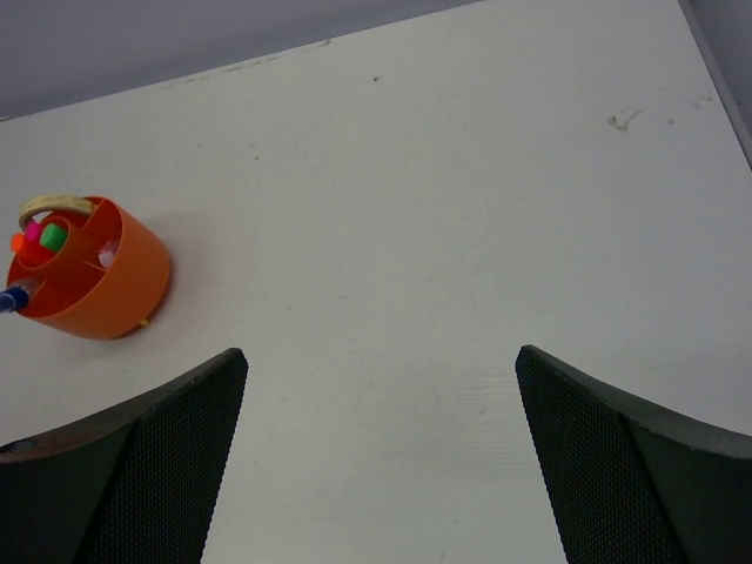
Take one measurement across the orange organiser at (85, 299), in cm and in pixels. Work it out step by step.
True span ~ 14.9 cm
Edges: (76, 334), (104, 199)
Span in the image = sqrt((104 - 76)**2 + (334 - 199)**2) = 138 px
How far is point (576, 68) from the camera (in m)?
0.531
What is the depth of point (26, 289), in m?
0.467
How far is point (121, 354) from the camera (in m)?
0.529
